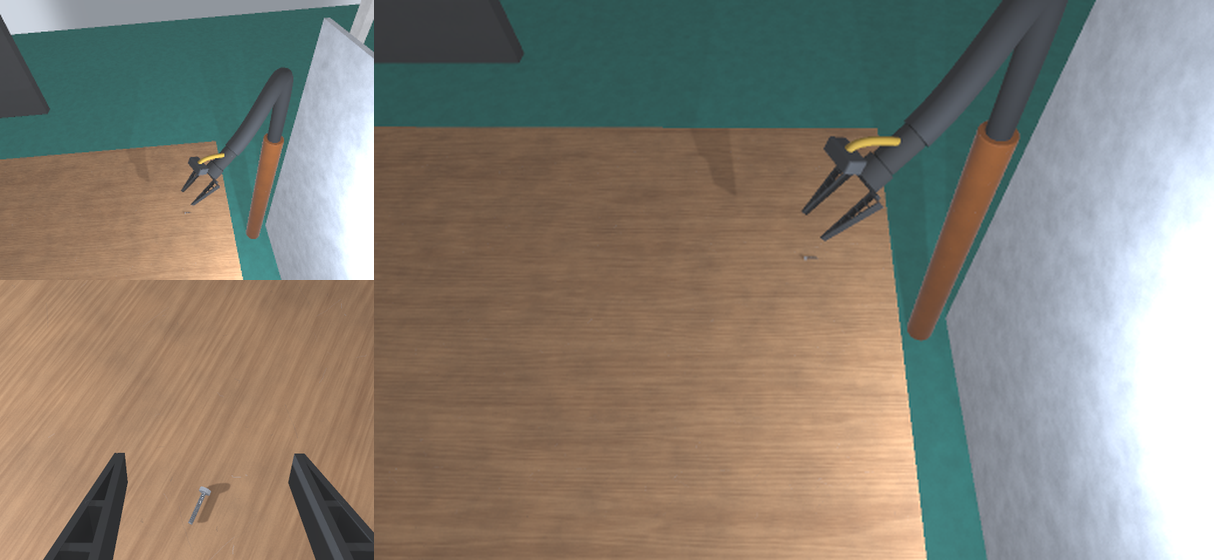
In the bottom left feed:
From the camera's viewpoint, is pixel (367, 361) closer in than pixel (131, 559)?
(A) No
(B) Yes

(A)

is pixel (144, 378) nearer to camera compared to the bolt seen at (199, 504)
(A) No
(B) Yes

(A)

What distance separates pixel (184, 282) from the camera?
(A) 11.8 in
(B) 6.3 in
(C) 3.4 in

(A)

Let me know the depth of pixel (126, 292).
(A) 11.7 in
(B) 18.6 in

(A)

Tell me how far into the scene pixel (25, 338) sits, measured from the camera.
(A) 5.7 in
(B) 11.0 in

(B)

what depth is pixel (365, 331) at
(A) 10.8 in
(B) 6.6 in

(A)

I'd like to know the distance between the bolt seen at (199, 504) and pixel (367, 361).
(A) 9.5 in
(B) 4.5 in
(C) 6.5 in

(C)

